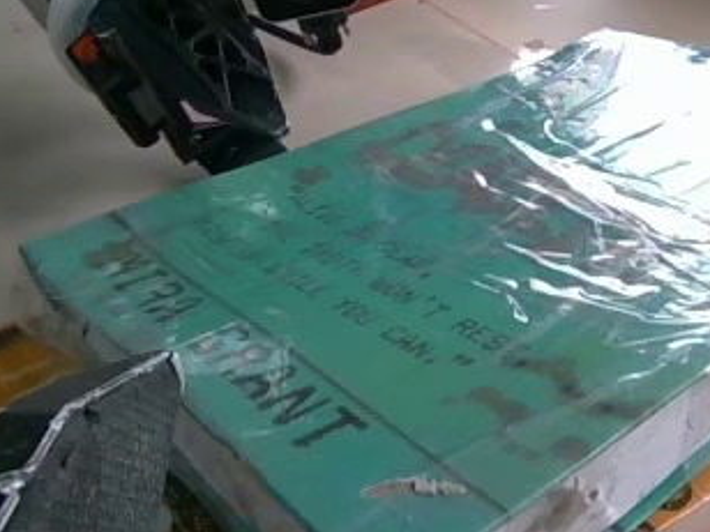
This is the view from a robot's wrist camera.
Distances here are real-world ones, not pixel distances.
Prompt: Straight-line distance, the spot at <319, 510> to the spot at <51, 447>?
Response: 3.2 inches

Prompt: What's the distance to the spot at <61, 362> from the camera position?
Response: 9.1 inches

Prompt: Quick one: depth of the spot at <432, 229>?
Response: 8.8 inches

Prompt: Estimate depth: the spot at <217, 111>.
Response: 12.1 inches

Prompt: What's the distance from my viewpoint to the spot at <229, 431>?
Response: 6.6 inches

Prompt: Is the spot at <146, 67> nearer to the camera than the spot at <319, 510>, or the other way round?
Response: the spot at <319, 510>

